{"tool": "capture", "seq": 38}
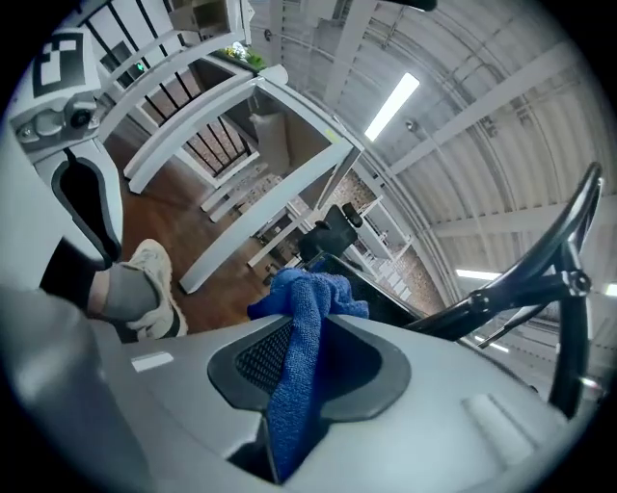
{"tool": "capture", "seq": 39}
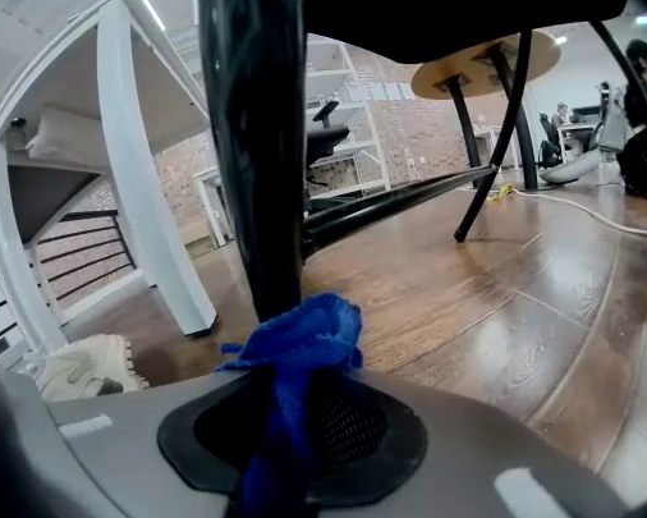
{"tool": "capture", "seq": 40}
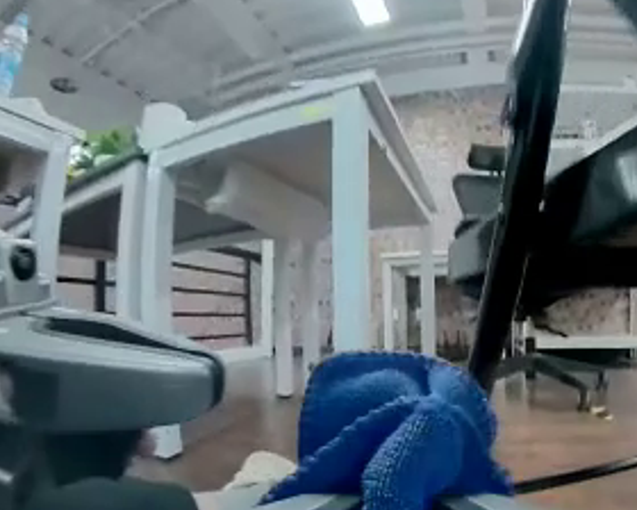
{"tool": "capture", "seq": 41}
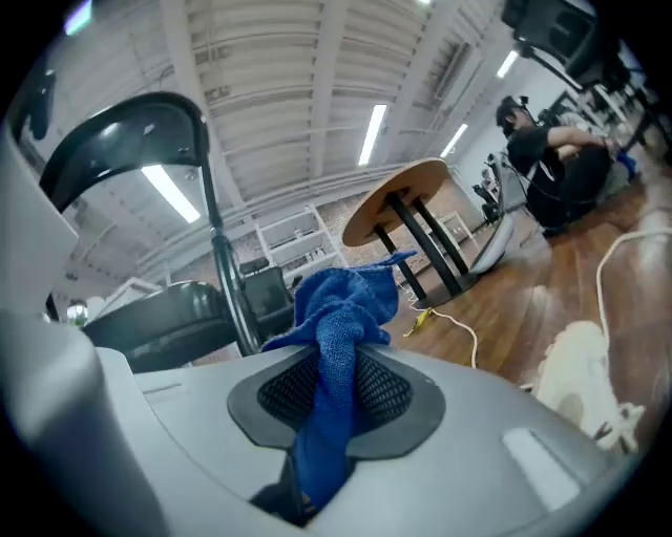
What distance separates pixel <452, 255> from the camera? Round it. approx. 1.1 m
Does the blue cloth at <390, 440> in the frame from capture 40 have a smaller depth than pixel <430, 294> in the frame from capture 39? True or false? true
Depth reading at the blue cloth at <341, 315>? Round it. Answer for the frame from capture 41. approx. 0.1 m
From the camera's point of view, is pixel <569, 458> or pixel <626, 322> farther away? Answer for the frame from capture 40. pixel <626, 322>
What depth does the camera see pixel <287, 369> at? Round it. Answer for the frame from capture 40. approx. 1.4 m
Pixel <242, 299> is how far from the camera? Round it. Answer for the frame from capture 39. approx. 0.4 m
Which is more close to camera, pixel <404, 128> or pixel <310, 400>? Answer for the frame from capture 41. pixel <310, 400>
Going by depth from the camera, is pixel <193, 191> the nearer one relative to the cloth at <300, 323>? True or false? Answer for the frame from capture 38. false
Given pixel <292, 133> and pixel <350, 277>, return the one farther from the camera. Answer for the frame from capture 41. pixel <292, 133>
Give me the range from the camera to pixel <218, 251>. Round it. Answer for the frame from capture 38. approx. 0.4 m
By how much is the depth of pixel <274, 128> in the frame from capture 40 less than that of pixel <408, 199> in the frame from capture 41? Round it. 0.4 m
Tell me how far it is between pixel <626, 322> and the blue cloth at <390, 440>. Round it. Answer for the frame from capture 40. approx. 3.0 m
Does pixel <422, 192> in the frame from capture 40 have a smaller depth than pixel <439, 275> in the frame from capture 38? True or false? true
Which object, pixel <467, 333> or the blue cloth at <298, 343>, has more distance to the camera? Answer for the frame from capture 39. pixel <467, 333>
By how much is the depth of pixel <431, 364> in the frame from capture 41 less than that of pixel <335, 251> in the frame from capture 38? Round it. 1.6 m
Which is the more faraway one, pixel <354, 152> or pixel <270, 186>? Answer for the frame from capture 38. pixel <270, 186>
